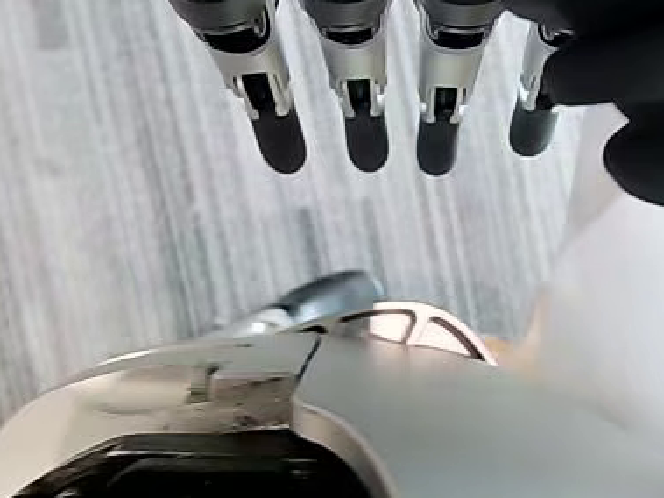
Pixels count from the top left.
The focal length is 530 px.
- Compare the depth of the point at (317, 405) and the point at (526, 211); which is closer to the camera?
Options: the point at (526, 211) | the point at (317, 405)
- the point at (317, 405)
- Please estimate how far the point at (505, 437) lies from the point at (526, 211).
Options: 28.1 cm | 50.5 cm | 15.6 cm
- 50.5 cm
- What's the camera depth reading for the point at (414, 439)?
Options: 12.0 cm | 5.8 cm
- 12.0 cm
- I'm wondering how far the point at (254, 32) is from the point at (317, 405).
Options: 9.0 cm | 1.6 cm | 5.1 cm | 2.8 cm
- 9.0 cm
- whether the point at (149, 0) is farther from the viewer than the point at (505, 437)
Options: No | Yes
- Yes
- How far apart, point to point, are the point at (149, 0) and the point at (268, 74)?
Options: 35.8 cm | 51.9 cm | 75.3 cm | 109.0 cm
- 51.9 cm
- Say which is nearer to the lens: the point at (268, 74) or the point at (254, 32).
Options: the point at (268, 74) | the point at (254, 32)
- the point at (254, 32)
